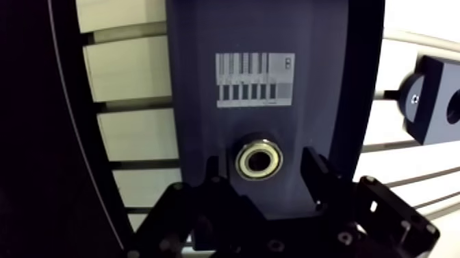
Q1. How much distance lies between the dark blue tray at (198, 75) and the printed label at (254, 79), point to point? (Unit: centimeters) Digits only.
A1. 3.6

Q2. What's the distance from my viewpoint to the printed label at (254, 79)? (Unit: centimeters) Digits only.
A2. 16.3

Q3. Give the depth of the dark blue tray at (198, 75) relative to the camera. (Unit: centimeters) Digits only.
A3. 15.9

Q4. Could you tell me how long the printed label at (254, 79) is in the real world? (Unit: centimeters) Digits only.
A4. 5.0

